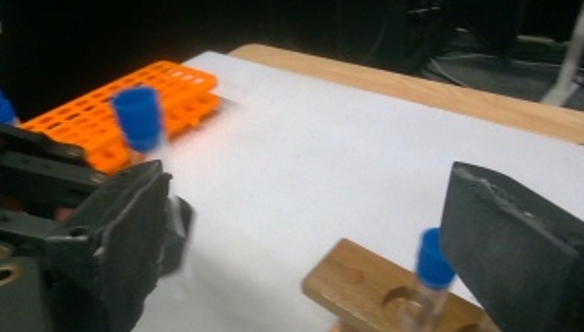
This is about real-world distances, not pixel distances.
> How far do you reckon the spot at (85,69) is from the spot at (364,96)?
92.3 cm.
> Quick one: depth of the spot at (364,96)?
48.3 cm.
> how far away is the spot at (502,246) from the camera in this shot
7.8 cm.
> Need depth of the spot at (242,291) from the camera.
27.9 cm.
> Where along the depth axis is the spot at (85,69), counting from the camera?
107.3 cm.
